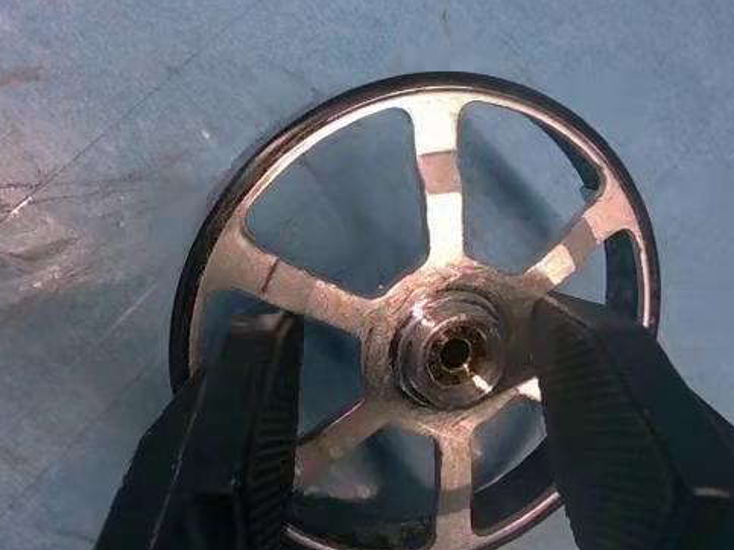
Operator: How far off is the spot at (344, 38) from whoever took this picture?
Robot: around 12.8 cm
Operator: If you stretched a string from the spoked rotor located at (421, 319) straight to the spot at (344, 38), how long would it be?
Robot: around 6.8 cm
Operator: Along the viewing direction, how far away is the spot at (441, 14)?
Robot: around 13.7 cm
